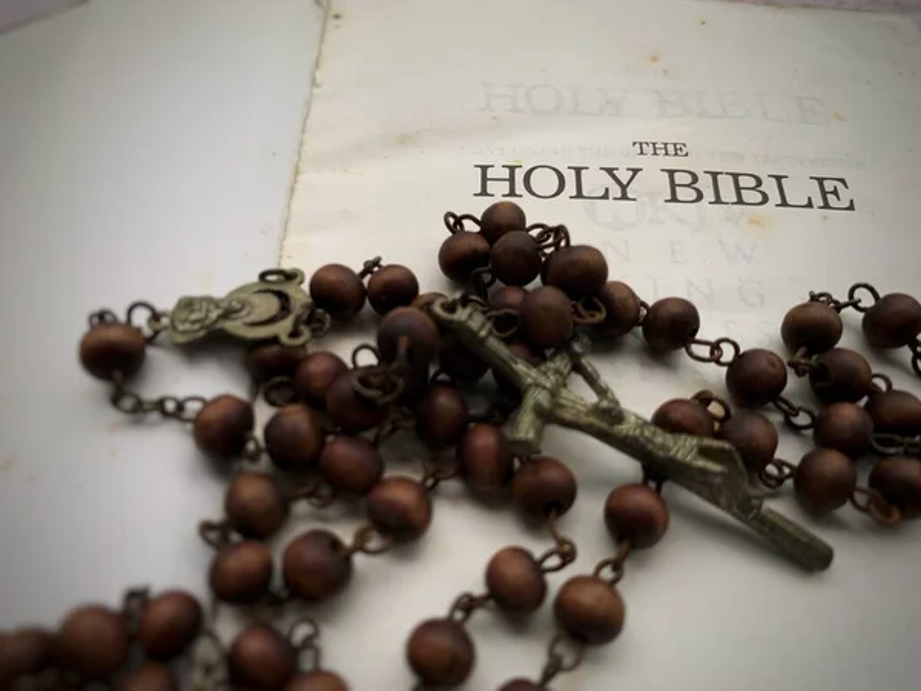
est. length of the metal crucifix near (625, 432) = 5 centimeters
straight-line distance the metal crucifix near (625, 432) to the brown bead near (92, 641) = 6 centimeters
